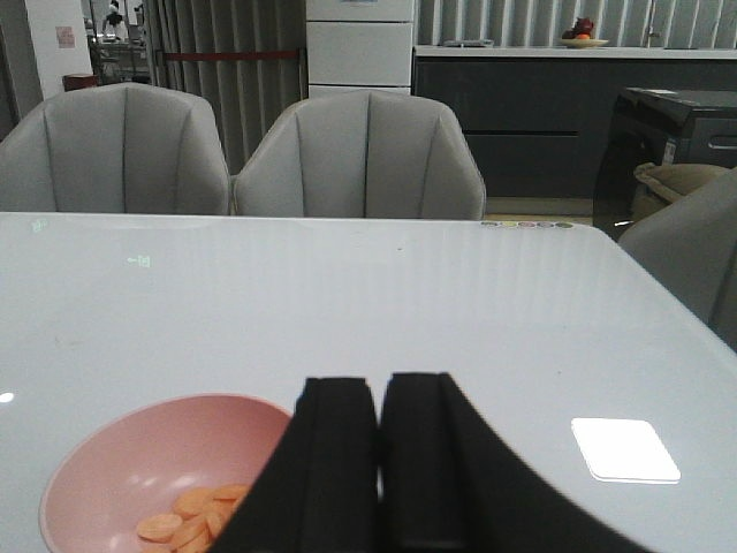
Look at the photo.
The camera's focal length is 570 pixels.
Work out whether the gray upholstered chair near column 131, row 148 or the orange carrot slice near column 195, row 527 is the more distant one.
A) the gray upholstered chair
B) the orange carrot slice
A) the gray upholstered chair

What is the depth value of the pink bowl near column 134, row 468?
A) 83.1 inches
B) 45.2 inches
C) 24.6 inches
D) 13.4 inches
D) 13.4 inches

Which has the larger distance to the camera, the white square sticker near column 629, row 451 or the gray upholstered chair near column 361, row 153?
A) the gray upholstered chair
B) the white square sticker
A) the gray upholstered chair

